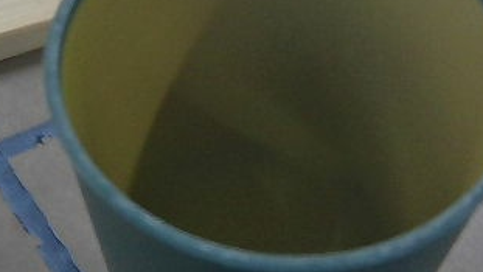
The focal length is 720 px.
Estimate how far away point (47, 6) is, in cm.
34.6
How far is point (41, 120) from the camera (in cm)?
31.2
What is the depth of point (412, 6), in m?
0.14
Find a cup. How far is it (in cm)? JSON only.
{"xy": [289, 86], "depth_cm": 16.6}
